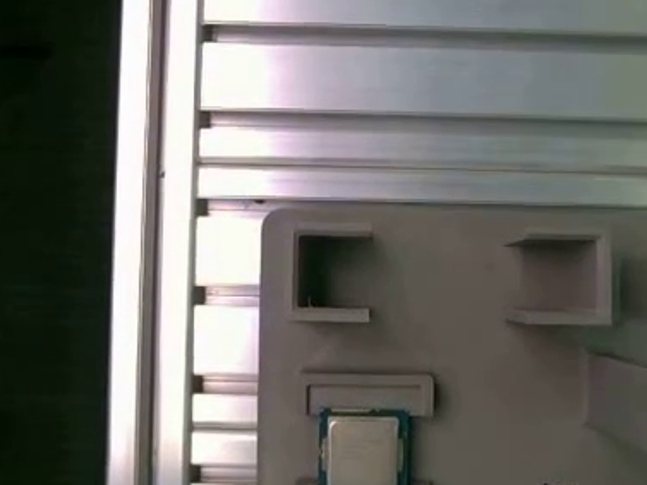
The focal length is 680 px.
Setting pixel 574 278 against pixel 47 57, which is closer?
pixel 574 278

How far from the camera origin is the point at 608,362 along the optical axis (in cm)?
26.9

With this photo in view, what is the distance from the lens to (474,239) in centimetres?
29.9

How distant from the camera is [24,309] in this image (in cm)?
118.2

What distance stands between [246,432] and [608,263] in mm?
171

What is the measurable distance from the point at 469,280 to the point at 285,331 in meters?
0.084

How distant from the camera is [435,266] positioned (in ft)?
0.983

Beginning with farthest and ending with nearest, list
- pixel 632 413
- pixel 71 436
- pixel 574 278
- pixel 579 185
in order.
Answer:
pixel 71 436
pixel 579 185
pixel 574 278
pixel 632 413

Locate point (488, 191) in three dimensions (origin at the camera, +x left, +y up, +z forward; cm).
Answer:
(-7.5, 2.3, 30.7)

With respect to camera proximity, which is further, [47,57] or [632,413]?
[47,57]

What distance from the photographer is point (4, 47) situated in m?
1.210

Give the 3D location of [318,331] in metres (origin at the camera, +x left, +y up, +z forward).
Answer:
(0.002, -0.039, 0.300)

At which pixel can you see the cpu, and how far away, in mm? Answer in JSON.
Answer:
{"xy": [362, 455], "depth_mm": 282}

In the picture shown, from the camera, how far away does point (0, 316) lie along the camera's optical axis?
1.183 metres

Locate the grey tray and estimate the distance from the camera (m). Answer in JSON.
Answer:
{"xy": [496, 401], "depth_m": 0.294}

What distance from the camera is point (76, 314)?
1.177 meters

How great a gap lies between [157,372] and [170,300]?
33 mm

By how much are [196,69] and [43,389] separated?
1.009 metres

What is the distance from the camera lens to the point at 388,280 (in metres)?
0.300
